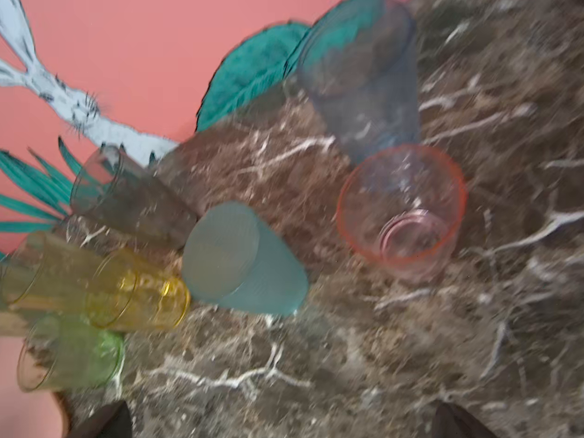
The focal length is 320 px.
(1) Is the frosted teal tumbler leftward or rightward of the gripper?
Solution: left
